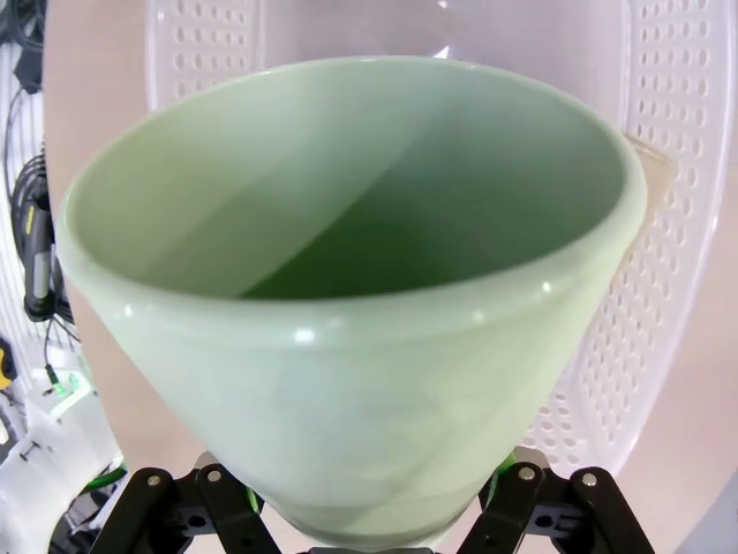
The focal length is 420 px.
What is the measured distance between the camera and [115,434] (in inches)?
13.51

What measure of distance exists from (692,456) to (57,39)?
0.578 metres

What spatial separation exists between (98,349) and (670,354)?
1.267ft

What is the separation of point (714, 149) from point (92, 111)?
1.094 ft

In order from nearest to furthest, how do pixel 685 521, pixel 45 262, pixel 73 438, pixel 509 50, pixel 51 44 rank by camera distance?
1. pixel 509 50
2. pixel 51 44
3. pixel 685 521
4. pixel 45 262
5. pixel 73 438

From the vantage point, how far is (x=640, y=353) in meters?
0.160

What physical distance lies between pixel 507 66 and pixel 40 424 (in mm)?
654

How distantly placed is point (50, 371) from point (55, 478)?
0.161 meters

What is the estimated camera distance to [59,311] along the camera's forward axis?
0.474m

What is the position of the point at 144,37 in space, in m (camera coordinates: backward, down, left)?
(-0.195, -0.154, 0.137)

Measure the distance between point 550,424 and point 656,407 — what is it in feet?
0.314

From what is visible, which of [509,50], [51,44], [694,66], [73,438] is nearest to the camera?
[694,66]

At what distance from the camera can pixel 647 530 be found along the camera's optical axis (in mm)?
285

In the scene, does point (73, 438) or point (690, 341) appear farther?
point (73, 438)

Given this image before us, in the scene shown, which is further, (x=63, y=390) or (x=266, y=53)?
(x=63, y=390)

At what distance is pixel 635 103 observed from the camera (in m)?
0.161

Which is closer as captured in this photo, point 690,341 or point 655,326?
point 655,326

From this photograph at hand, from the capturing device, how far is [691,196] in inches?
4.84

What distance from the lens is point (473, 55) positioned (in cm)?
17.7

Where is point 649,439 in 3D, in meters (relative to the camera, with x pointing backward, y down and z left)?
(-0.245, 0.108, -0.203)

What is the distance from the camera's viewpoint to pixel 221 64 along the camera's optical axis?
0.520ft

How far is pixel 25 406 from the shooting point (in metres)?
0.470

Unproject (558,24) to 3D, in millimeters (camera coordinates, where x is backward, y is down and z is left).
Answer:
(-162, -131, -92)
